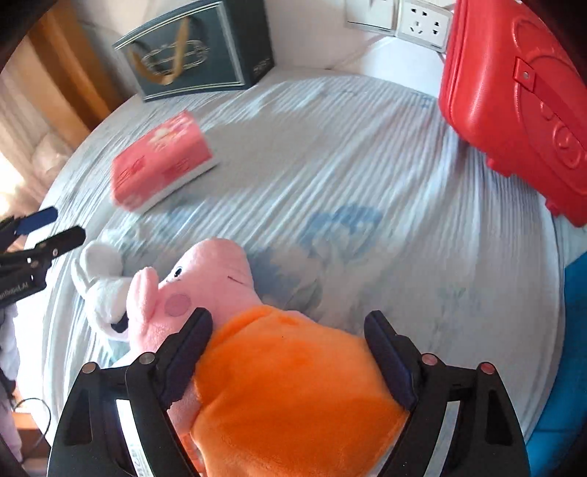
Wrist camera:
The estimated depth of point x=392, y=400 from the camera is 6.6 cm.
The estimated depth of the orange dress at pixel x=286, y=396 from the camera is 7.6 cm.
The estimated depth of the round cloth-covered table at pixel x=367, y=146 from the camera is 22.2 cm.
The estimated depth of point x=281, y=213 from the camera is 20.1 cm.
The estimated depth of point x=372, y=387 from the camera is 7.4 cm.
The estimated depth of point x=238, y=331 from the camera is 10.0 cm.
The distance between the lens and point x=418, y=95 is 26.4 cm.
